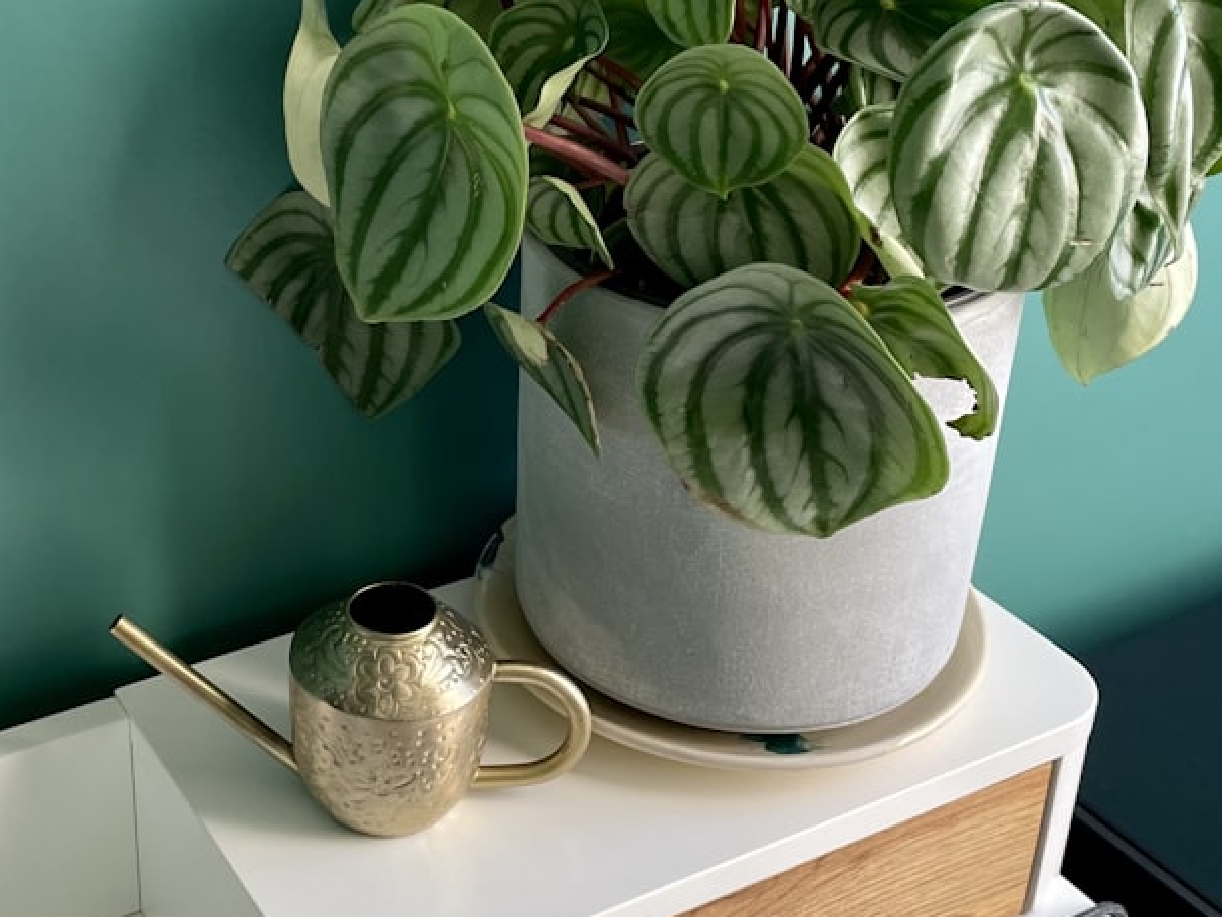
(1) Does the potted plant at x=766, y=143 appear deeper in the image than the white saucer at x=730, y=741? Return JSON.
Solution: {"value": false}
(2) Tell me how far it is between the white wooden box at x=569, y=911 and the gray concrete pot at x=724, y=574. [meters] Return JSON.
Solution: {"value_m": 0.129}
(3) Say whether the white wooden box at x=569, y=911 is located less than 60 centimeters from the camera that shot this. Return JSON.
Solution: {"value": false}
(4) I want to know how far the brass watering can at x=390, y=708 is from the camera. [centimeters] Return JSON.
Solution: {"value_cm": 97.2}
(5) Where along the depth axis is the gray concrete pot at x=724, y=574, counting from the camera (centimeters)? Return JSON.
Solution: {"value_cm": 99.1}
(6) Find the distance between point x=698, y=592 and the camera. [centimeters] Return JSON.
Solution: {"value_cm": 99.8}
